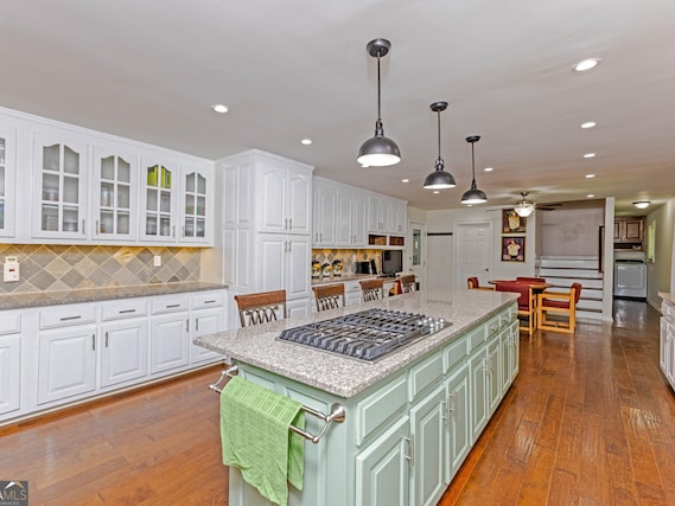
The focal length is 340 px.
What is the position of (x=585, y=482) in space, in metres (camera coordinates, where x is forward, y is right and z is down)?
(2.01, 1.45, 1.35)

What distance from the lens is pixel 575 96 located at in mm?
2361

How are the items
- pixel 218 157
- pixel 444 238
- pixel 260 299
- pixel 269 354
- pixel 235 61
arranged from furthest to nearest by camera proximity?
pixel 444 238 > pixel 218 157 > pixel 260 299 > pixel 235 61 > pixel 269 354

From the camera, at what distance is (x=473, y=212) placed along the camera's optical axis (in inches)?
321

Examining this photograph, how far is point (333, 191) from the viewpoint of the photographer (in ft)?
17.2

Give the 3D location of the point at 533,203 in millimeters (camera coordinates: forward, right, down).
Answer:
(6689, 3828, -977)

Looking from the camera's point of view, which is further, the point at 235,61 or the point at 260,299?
the point at 260,299

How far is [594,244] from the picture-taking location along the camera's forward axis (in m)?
8.10

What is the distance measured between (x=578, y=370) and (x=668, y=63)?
10.5ft

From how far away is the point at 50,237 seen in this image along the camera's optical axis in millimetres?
2885

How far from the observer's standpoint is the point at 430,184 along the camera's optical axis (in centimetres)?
267

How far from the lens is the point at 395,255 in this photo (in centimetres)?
693

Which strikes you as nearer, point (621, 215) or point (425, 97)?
point (425, 97)

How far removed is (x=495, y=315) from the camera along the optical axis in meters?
2.68

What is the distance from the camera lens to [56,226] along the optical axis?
2.93 meters

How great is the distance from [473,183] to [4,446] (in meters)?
4.23

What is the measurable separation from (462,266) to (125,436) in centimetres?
762

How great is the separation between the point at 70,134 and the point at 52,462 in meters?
2.59

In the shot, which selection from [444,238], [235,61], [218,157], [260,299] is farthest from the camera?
[444,238]

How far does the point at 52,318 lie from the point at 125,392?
95 cm

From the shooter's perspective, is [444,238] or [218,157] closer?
[218,157]

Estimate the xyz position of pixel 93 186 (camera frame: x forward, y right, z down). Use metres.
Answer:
(3.12, -2.28, -0.62)

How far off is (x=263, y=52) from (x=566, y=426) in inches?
133
